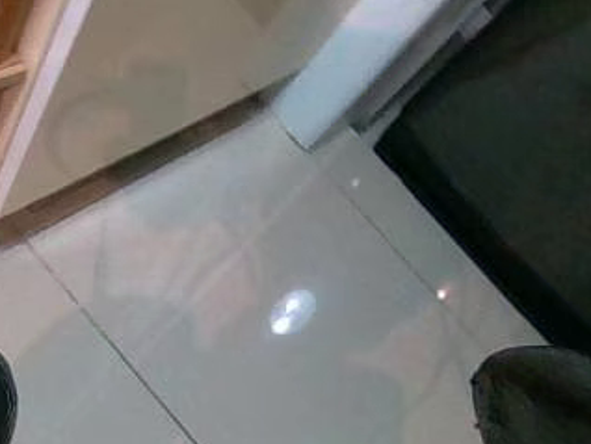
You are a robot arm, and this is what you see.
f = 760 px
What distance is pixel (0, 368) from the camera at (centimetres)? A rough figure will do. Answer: 9
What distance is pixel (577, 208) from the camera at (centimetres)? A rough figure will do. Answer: 118
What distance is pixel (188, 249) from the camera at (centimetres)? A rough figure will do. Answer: 88
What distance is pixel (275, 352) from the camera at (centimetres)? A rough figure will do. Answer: 88
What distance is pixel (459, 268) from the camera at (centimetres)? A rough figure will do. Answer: 108
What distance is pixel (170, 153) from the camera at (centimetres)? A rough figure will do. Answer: 93
